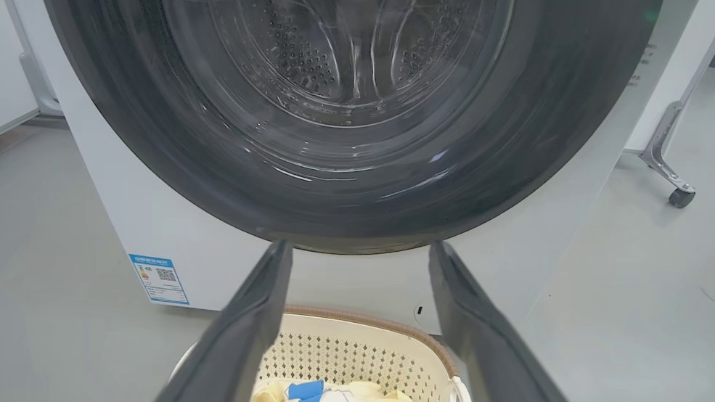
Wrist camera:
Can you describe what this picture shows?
A two-fingered gripper points toward the round opening of a white front-loading washing machine, with a basket of fabric items below it on a gray floor.
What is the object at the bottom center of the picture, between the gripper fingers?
A cream-colored basket
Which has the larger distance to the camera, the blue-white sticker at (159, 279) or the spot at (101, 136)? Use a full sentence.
Of the blue-white sticker at (159, 279) and the spot at (101, 136), the one sitting further away is the blue-white sticker at (159, 279).
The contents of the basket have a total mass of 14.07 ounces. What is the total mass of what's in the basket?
The contents of the basket have a total mass of 14.07 ounces.
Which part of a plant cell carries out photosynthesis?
The chloroplast
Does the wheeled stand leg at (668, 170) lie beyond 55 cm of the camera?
Yep
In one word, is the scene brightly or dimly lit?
Brightly
